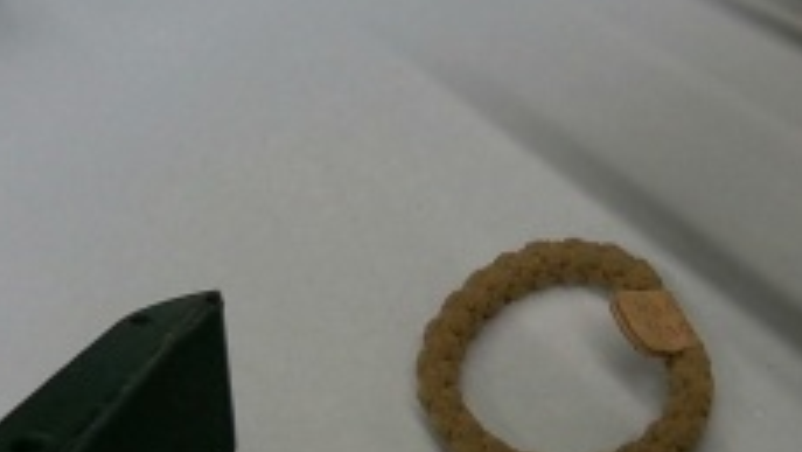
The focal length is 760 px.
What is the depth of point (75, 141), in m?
0.214
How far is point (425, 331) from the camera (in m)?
0.161
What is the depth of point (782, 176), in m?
0.170
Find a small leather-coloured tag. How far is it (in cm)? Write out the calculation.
Pixel: (656, 327)
Opposite edges: (634, 291), (670, 351)
Apparent size = √((670 − 634)² + (351 − 291)²) = 70 px
Actual size ≈ 1.4 cm
Depth = focal length × actual size ÷ apparent size = 760 × 1.4 ÷ 70 = 15.2 cm
